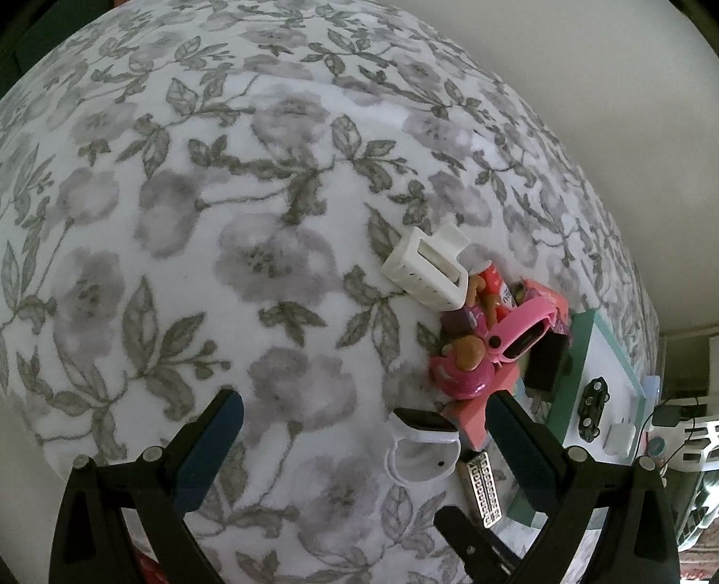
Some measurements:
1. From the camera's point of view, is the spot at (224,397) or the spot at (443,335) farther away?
spot at (443,335)
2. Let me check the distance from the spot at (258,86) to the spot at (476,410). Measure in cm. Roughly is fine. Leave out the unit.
30
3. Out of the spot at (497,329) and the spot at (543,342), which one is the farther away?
spot at (543,342)
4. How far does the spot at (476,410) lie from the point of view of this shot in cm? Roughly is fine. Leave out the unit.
17
